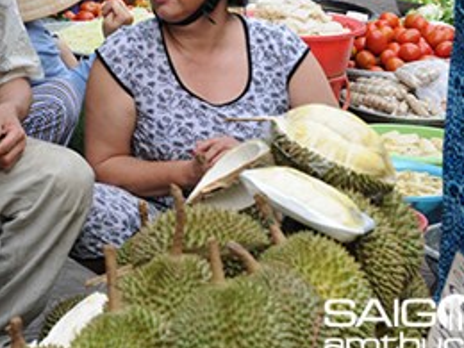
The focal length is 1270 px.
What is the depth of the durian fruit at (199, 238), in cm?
216.8
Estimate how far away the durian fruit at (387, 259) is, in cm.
216.2
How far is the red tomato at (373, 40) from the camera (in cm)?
512.5
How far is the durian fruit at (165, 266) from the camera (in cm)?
197.3
